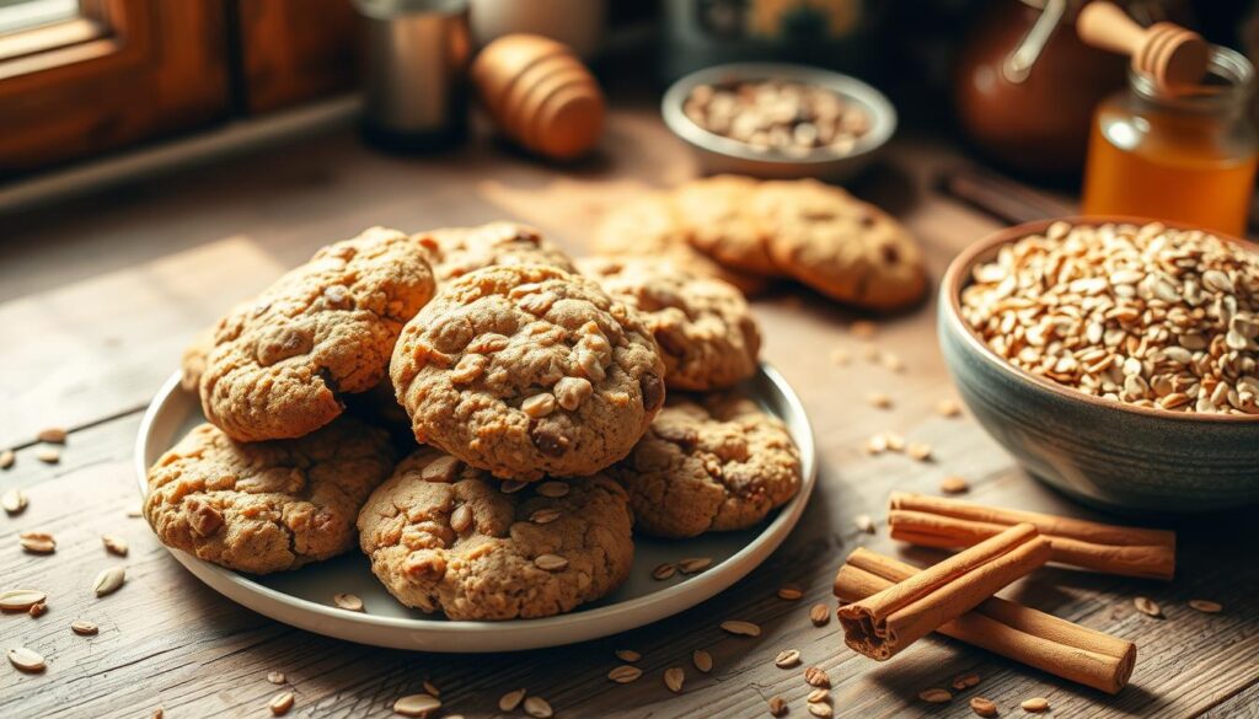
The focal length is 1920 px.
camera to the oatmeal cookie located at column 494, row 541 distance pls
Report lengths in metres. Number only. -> 0.556
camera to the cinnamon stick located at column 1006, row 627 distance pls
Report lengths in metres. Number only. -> 0.579
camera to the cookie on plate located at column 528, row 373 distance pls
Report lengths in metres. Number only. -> 0.555
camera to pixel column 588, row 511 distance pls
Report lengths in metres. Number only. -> 0.567
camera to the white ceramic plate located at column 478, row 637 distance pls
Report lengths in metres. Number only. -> 0.548
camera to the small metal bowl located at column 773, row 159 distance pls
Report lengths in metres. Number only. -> 0.830
